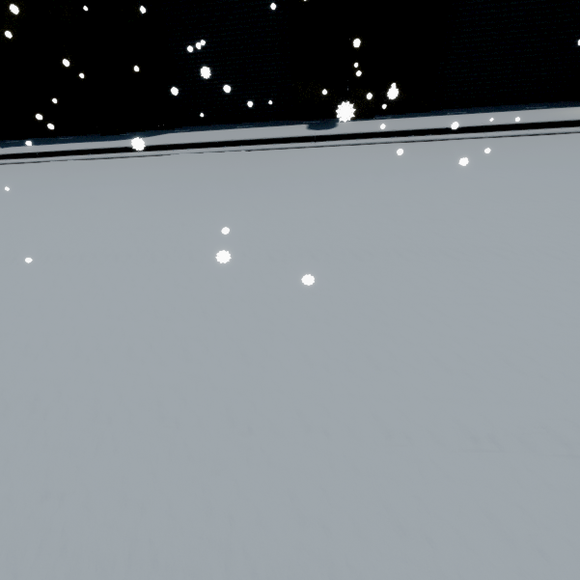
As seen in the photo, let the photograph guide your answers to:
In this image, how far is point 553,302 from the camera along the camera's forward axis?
3511mm

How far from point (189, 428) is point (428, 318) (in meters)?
2.67

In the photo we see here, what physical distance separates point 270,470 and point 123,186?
8179mm

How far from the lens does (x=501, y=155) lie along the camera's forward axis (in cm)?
778

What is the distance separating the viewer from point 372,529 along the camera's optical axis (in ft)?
6.48

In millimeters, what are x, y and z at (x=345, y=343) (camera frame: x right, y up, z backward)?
(576, -559, -3243)

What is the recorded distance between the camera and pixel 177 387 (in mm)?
2941

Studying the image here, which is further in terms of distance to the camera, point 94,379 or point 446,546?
point 94,379

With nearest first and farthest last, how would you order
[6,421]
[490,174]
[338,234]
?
1. [6,421]
2. [338,234]
3. [490,174]

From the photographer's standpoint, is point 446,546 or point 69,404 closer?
point 446,546

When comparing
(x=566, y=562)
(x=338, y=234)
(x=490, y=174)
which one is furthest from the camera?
(x=490, y=174)

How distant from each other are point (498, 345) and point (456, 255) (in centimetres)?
170

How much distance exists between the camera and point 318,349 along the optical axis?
3192 mm

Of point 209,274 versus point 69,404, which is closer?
point 69,404

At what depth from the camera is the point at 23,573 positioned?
1.91 meters

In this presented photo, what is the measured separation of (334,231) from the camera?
5.23 metres

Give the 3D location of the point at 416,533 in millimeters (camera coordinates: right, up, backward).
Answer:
(803, -1548, -1952)

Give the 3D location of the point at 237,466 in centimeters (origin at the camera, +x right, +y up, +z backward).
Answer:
(-40, -135, -233)

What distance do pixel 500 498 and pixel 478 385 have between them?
3.00 ft

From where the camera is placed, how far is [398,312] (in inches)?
140

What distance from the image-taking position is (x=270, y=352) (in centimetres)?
320

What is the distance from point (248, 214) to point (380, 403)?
4464 mm

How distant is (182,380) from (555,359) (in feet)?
11.6
